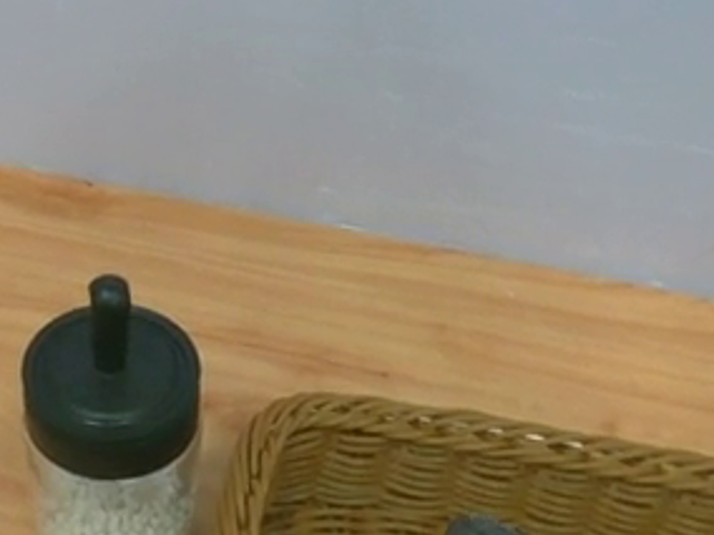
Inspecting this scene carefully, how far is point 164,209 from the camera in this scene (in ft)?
1.914

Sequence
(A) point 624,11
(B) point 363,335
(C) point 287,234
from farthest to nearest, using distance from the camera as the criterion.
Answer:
(C) point 287,234, (B) point 363,335, (A) point 624,11

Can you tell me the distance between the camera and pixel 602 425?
520 millimetres

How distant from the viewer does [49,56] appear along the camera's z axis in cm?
54.2

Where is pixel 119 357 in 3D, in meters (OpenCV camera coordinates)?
(-0.079, 0.030, 0.353)

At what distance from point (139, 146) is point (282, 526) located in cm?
23.1

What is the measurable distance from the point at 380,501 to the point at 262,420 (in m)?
0.070

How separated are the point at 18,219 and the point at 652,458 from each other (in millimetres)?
331

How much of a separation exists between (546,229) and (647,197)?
0.048 metres

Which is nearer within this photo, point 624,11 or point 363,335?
point 624,11

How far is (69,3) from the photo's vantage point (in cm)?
52.0

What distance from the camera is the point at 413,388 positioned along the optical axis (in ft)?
1.700

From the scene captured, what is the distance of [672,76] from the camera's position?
514 millimetres

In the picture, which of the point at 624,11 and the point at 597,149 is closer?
the point at 624,11

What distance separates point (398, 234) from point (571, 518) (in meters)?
0.196

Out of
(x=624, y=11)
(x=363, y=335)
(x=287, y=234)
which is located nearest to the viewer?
(x=624, y=11)

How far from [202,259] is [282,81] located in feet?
0.319

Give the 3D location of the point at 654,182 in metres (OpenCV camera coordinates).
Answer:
(0.134, -0.038, 0.550)

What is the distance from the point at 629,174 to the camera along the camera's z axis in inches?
21.59

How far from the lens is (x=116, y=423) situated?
347mm

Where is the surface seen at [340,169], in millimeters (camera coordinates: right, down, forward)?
(-11, -49, 567)

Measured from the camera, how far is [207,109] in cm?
55.3
